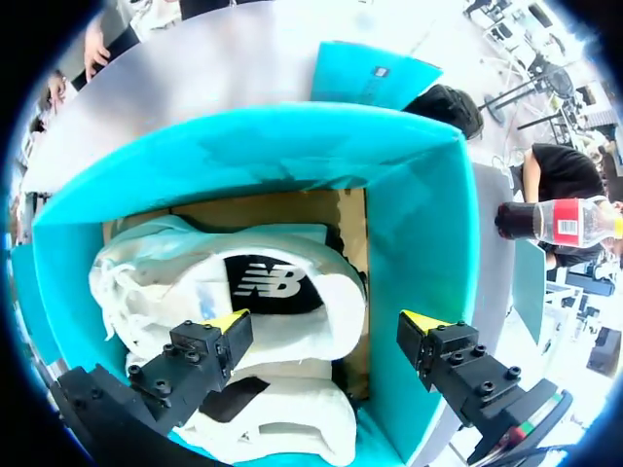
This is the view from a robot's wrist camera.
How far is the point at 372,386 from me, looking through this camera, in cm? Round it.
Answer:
Around 21 cm
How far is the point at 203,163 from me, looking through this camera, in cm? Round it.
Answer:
Around 9 cm
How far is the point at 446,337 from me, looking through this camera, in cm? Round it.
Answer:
Around 6 cm
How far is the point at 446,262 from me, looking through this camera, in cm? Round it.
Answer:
Around 10 cm
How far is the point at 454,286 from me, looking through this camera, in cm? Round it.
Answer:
Around 9 cm
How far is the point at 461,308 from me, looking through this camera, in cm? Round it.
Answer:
Around 8 cm
